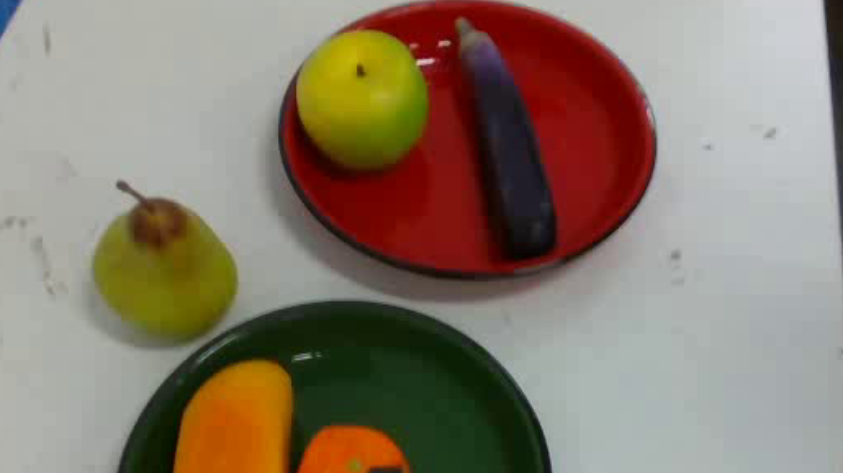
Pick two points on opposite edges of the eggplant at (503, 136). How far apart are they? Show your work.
Actual size ≈ 3.4 cm
Edge pixels: (480, 142), (532, 129)
Apparent size = √((532 - 480)² + (142 - 129)²) = 54 px
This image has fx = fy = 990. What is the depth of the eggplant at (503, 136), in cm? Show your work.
Distance = focal length × actual size / apparent size = 990 × 3.4 / 54 = 62.3 cm
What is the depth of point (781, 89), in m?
0.711
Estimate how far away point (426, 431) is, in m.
0.544
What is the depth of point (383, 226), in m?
0.625
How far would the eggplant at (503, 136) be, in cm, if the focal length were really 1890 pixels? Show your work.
Distance = focal length × actual size / apparent size = 1890 × 3.4 / 54 = 119.0 cm
